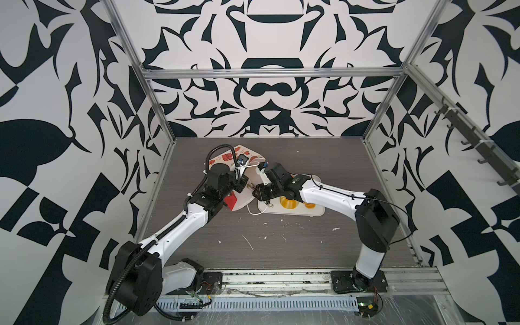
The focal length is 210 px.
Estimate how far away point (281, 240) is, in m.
0.858
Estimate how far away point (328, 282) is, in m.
0.762
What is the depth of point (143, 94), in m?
1.007
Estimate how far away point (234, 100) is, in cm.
109.1
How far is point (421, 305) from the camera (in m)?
0.710
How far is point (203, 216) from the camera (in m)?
0.562
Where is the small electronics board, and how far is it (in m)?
(369, 304), 0.712 m
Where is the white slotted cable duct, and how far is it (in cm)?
(163, 305), 71.1 cm
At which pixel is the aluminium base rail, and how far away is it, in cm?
(427, 282), 76.9 cm
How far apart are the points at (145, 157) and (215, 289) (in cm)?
67.9
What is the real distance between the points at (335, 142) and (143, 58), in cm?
110.3
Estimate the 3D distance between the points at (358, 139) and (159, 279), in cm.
120.8
